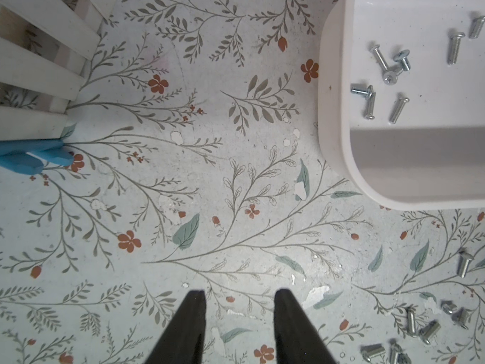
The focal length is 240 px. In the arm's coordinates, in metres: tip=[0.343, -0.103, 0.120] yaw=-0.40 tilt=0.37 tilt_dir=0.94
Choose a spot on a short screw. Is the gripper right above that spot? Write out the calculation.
Short screw: pixel (466, 258)
Where the gripper would land: (234, 214)
Error right in the image: about 0.227 m
Error up in the image: about -0.046 m
Image right, in the arm's axes = (cos(yaw), sin(yaw)) = (cos(-0.40), sin(-0.40)) = (0.921, -0.389)
Image up, in the arm's axes = (-sin(yaw), cos(yaw)) = (0.389, 0.921)
Move = error right * image right + error up * image up = 0.227 * (0.921, -0.389) + (-0.046) * (0.389, 0.921) = (0.191, -0.131) m
New position = tip + move = (0.343, -0.103) + (0.191, -0.131) = (0.534, -0.234) m
Distance to move = sqrt(0.191^2 + (-0.131)^2) = 0.232 m
Lined up (within 0.02 m)? 0.232 >= 0.02, so no
